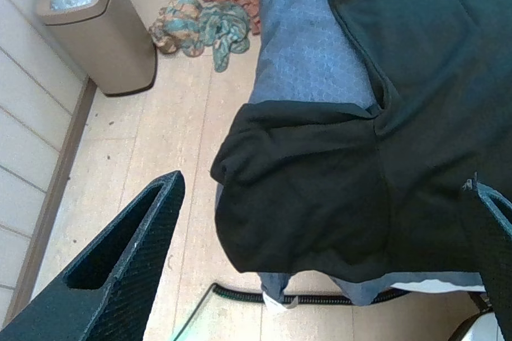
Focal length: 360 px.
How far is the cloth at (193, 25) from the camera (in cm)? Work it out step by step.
True span ~ 32.4 cm
Endpoints: (159, 13), (249, 45)
Apparent span = sqrt((249 - 159)**2 + (45 - 13)**2) = 96 px
Distance = focal length * true span / apparent span = 360 * 32.4 / 96 = 121.5 cm
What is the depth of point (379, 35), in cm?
30.6
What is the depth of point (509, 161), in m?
0.29
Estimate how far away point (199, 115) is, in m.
1.10
